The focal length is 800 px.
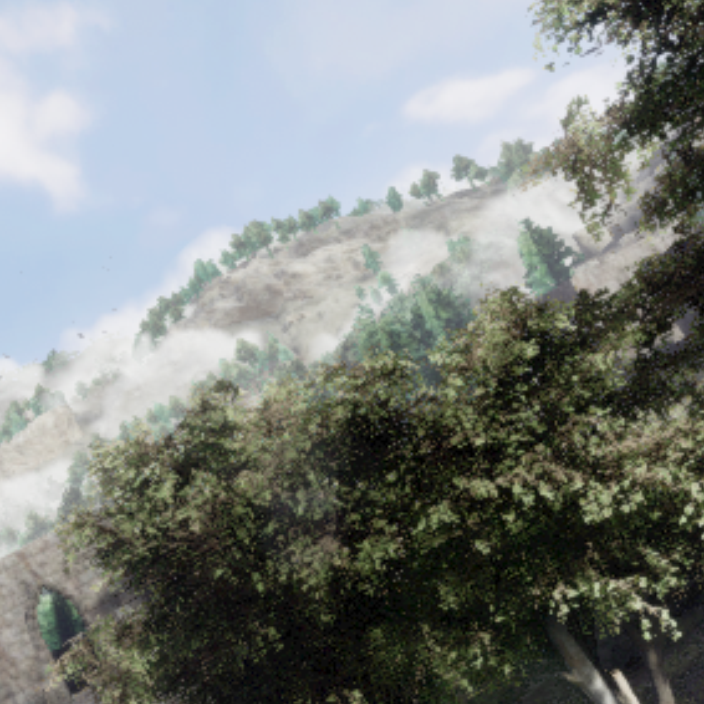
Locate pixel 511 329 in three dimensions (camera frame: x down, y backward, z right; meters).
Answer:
(-0.25, -12.85, 2.22)

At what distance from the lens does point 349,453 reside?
13662 mm

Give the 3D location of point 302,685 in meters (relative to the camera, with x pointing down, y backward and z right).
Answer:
(5.38, -12.52, -0.87)

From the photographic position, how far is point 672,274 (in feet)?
50.2

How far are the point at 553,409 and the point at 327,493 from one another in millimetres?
3826

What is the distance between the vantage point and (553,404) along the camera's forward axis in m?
12.5

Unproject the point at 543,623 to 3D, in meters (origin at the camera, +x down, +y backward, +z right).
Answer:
(3.83, -11.63, 2.50)

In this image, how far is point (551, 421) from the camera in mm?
13226

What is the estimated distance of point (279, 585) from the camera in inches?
463

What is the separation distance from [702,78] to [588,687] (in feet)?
28.7

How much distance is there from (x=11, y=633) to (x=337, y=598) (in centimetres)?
1697

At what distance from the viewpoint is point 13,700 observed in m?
23.8

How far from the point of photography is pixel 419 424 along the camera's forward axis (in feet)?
41.8

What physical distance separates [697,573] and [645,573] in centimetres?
176

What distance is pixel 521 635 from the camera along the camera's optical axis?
11.9 meters

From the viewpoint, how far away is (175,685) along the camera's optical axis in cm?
1348
